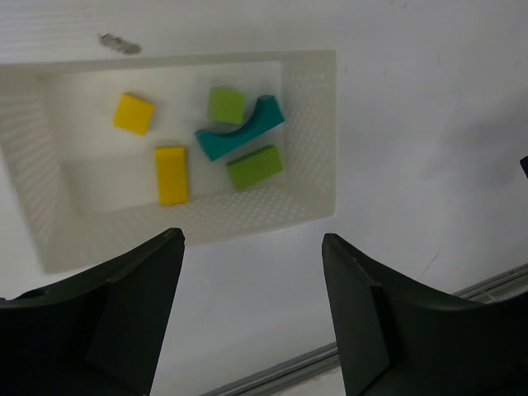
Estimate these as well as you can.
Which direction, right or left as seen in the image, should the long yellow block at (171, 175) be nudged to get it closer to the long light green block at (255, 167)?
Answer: right
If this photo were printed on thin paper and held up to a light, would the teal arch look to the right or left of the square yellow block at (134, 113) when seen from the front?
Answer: right
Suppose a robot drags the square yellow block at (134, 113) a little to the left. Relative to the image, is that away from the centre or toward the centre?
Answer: away from the centre
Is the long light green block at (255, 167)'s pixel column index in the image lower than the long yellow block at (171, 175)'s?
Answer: no
